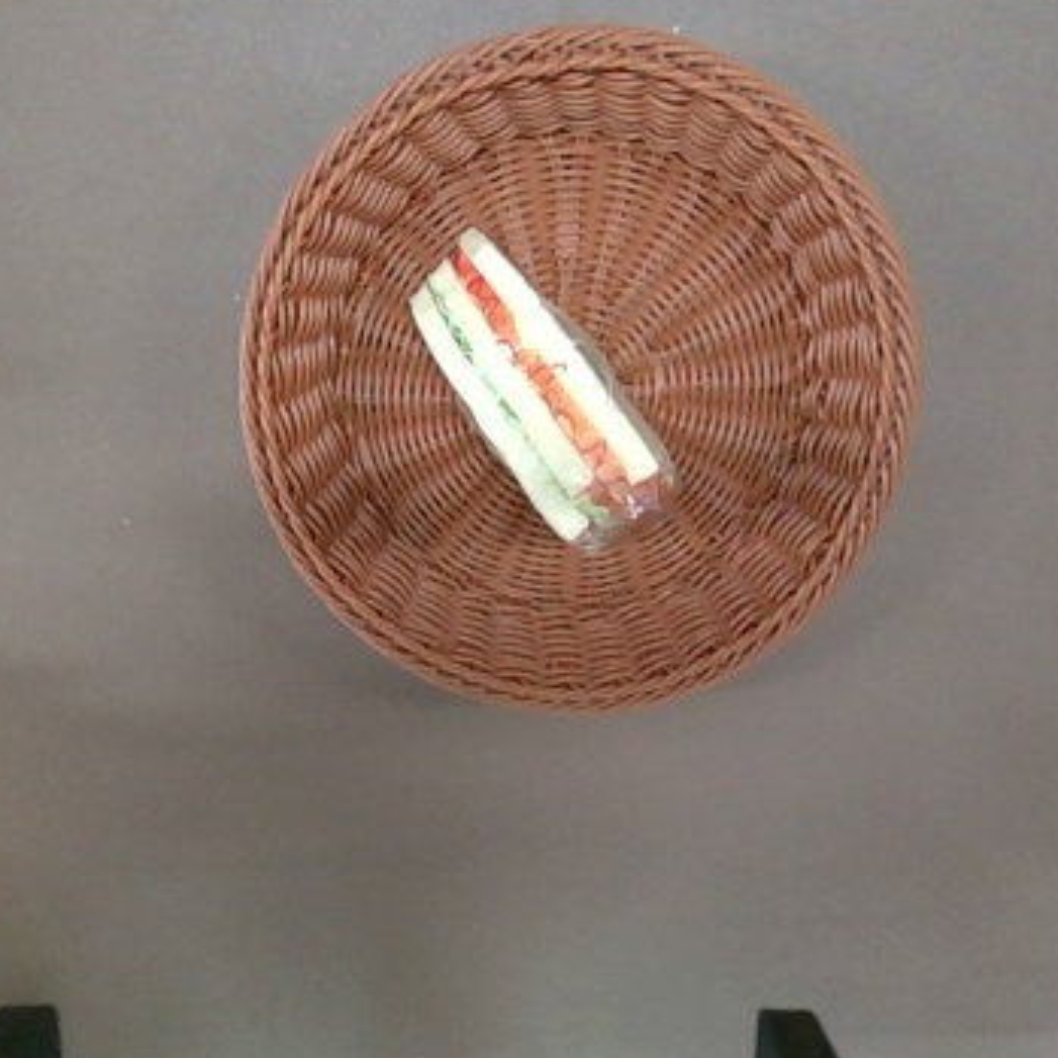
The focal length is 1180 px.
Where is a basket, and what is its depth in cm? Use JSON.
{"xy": [662, 192], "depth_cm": 51.8}
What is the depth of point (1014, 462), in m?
0.570
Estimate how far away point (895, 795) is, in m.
0.635
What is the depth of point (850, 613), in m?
0.599
